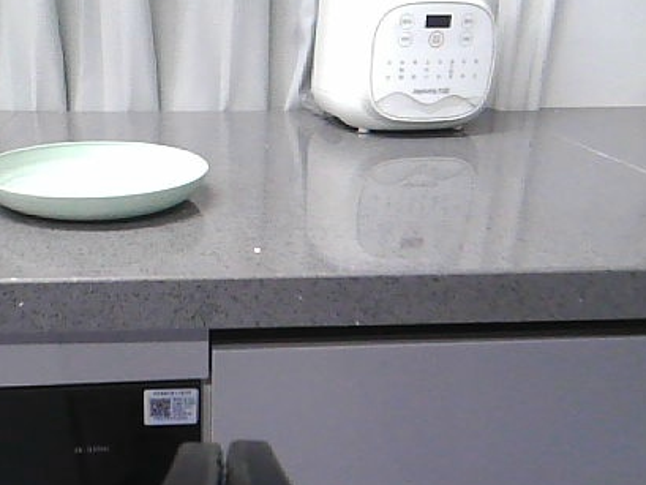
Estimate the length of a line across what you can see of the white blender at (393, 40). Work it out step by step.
Real span ≈ 21.5 cm
Endpoints: (316, 40), (495, 40)
Span in pixels = 495 - 316 = 179 px
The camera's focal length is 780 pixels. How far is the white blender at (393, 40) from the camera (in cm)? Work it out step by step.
Depth = focal length * real span / span in pixels = 780 * 21.5 / 179 = 93.7 cm
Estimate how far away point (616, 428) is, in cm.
61.2
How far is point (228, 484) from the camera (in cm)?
10.2
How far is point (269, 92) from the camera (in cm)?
111.7
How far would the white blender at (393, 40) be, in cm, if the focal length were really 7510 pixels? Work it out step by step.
Depth = focal length * real span / span in pixels = 7510 * 21.5 / 179 = 902.0 cm
